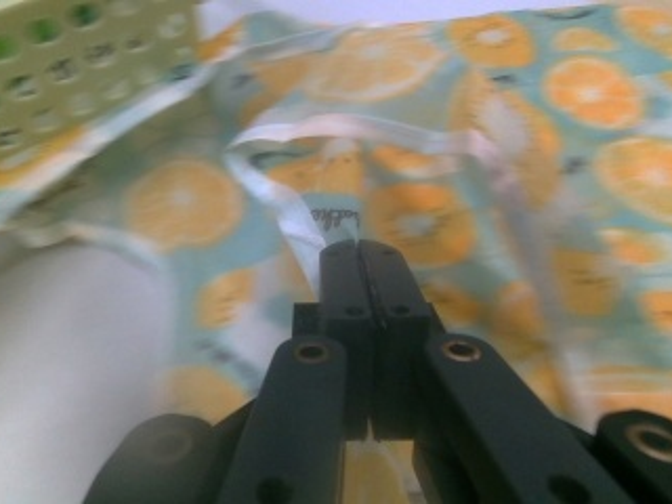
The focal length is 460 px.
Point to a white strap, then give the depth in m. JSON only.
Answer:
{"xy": [299, 223], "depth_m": 0.164}

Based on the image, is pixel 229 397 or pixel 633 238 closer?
pixel 229 397

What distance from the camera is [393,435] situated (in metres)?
0.078

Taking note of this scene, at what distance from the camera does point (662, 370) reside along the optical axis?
0.508ft

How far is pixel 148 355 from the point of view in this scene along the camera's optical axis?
0.515ft

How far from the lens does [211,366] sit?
0.149m

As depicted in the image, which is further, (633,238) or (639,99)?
(639,99)

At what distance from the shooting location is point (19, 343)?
0.522 ft

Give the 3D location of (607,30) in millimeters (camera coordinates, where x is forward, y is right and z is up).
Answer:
(251, 146, 120)

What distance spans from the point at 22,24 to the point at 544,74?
0.221m

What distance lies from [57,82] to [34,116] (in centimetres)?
1.5

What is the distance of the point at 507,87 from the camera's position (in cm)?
22.0

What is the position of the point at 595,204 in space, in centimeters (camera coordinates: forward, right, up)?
(19.1, 10.6, 1.9)

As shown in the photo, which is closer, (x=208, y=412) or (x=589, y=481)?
(x=589, y=481)

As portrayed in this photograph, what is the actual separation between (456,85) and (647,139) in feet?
0.306

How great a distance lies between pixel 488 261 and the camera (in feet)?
0.520

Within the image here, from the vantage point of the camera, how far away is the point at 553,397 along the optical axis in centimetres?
13.3

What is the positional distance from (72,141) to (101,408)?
100mm
